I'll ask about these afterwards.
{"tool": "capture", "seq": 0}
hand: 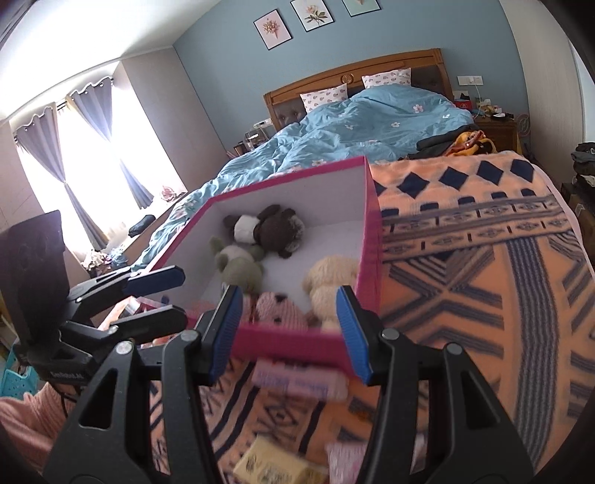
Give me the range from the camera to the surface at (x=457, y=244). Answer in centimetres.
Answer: ~23cm
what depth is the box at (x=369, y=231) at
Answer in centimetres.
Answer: ~18cm
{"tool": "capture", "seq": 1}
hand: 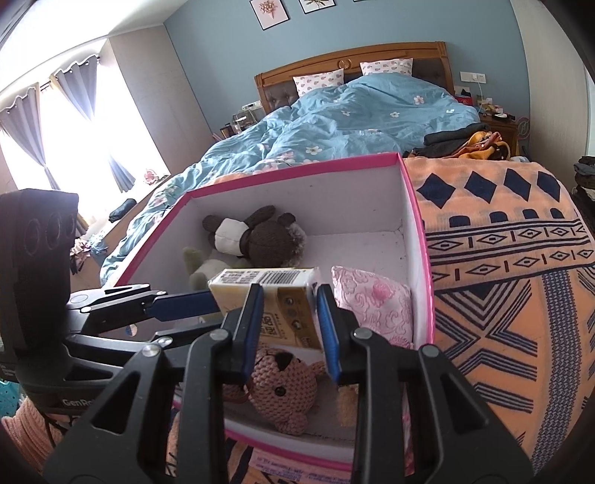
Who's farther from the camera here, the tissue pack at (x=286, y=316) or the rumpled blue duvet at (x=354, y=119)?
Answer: the rumpled blue duvet
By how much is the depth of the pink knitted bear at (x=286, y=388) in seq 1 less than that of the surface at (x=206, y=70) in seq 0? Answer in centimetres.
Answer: 202cm
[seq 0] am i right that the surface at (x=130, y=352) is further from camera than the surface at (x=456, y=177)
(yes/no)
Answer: no
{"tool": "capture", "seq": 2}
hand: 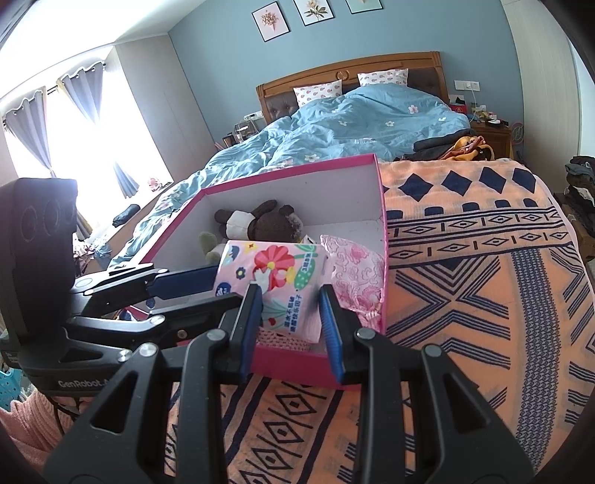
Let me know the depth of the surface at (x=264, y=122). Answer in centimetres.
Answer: ~229cm
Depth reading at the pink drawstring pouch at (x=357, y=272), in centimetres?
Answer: ~19cm
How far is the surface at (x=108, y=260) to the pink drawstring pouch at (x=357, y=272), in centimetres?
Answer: ~226cm
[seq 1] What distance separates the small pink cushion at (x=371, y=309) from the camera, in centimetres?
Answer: ~14cm
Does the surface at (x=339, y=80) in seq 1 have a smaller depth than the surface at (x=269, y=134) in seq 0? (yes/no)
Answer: yes
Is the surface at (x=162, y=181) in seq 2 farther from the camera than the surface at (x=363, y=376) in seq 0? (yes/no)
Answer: yes
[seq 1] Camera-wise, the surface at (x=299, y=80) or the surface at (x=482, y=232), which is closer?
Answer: the surface at (x=482, y=232)
